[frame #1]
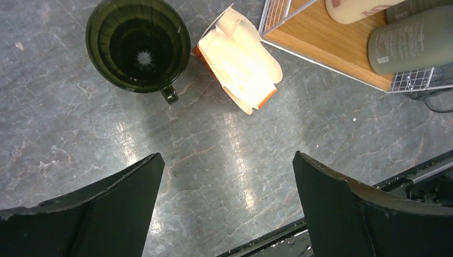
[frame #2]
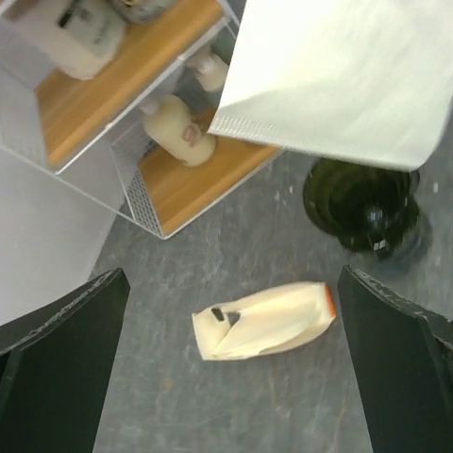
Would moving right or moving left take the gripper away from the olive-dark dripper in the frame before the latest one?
Right
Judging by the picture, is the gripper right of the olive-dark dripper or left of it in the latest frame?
Left
